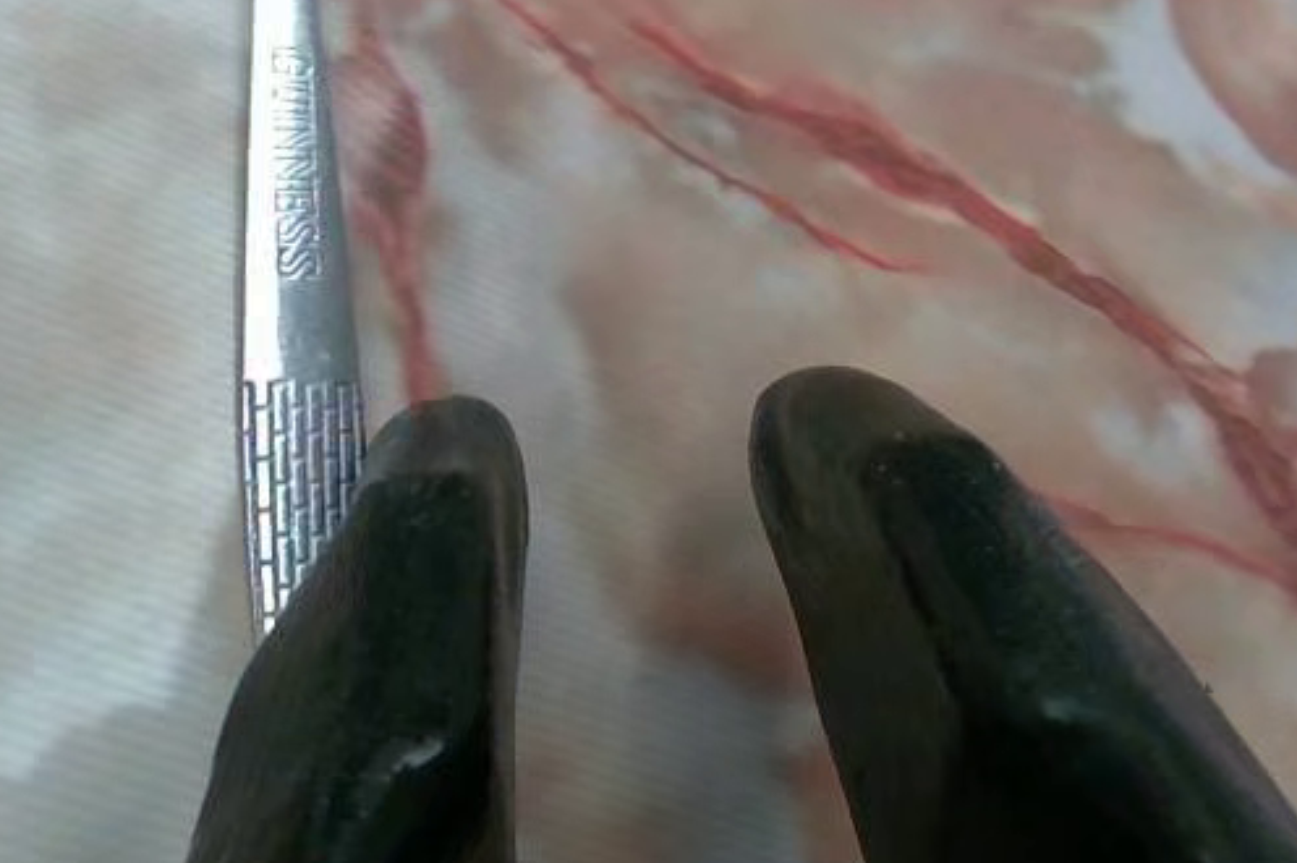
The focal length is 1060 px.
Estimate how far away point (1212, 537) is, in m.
0.136
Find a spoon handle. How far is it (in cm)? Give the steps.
Location: (288, 223)
Endpoints: (244, 244), (343, 244)
Span in pixels = 343 − 244 = 99 px
Actual span ≈ 1.0 cm
Depth = focal length × actual span / span in pixels = 1060 × 1.0 / 99 = 10.7 cm
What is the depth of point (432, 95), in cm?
12.4
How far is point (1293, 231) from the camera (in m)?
0.164
